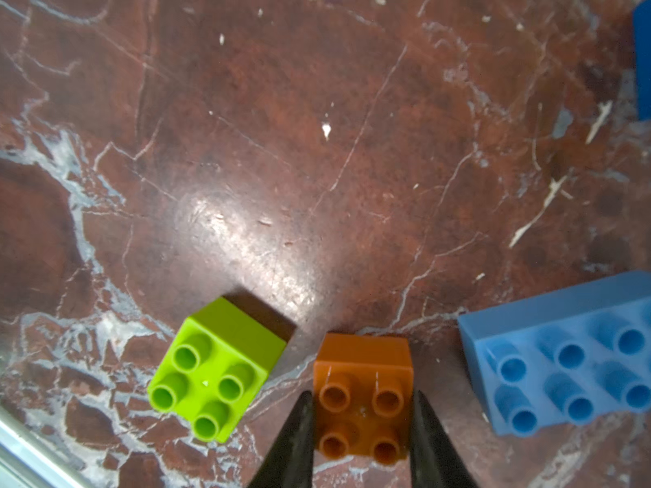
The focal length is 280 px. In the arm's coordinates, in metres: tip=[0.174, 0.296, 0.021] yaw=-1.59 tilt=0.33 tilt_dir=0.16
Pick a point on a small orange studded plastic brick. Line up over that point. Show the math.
Small orange studded plastic brick: pixel (363, 367)
Where the gripper would land: (361, 402)
Gap right in the picture ~ 0.000 m
Gap up in the picture ~ 0.016 m
Picture right, in the arm's axes = (cos(yaw), sin(yaw)) = (cos(-1.59), sin(-1.59)) = (-0.019, -1.000)
Picture up, in the arm's axes = (-sin(yaw), cos(yaw)) = (1.000, -0.019)
Move = gap right * picture right + gap up * picture up = 0.000 * (-0.019, -1.000) + 0.016 * (1.000, -0.019) = (0.016, 0.000) m
Goal = tip + move = (0.174, 0.296) + (0.016, 0.000) = (0.190, 0.296) m
Distance to move = sqrt(0.016**2 + 0.000**2) = 0.016 m
Lined up before the move (within 0.02 m)? 0.016 < 0.02, so yes
